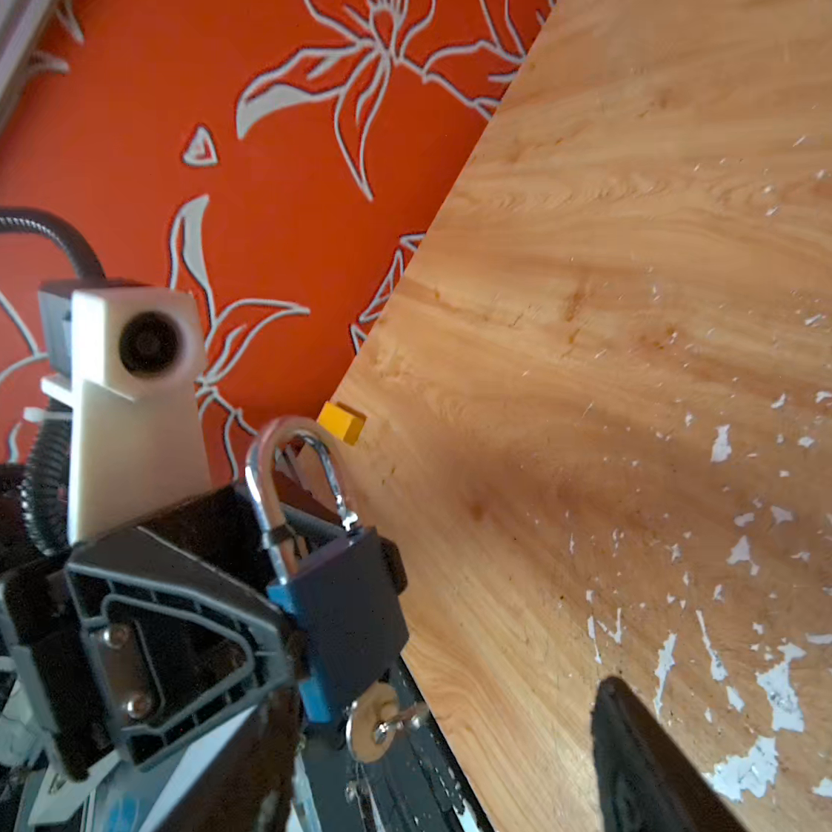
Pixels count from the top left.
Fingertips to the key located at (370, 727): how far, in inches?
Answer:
2.3 inches
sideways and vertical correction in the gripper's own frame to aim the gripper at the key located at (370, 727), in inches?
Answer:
Left 0.8 inches, down 1.9 inches
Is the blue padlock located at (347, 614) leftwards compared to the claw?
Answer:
Yep
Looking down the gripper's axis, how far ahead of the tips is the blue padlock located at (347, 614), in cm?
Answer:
3.6 centimetres
